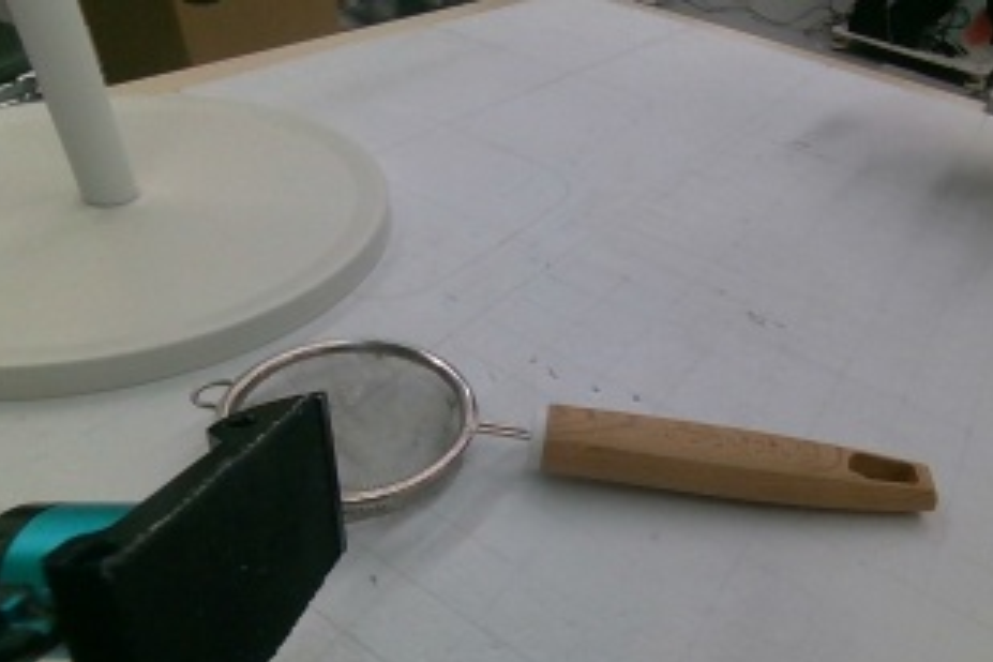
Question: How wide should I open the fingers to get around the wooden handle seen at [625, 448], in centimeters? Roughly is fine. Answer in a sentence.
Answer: To grasp the wooden handle seen at [625, 448], the gripper must open about 2 centimeters.

